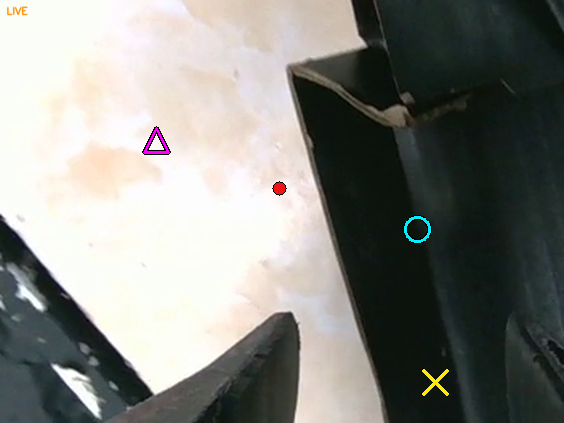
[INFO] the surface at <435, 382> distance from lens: 17.0 centimetres
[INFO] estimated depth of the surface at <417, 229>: 16.9 centimetres
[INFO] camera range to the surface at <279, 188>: 17.9 centimetres
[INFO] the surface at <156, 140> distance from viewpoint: 18.5 centimetres
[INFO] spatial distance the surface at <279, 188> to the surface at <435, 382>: 6.3 centimetres
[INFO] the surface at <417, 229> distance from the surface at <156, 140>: 7.0 centimetres
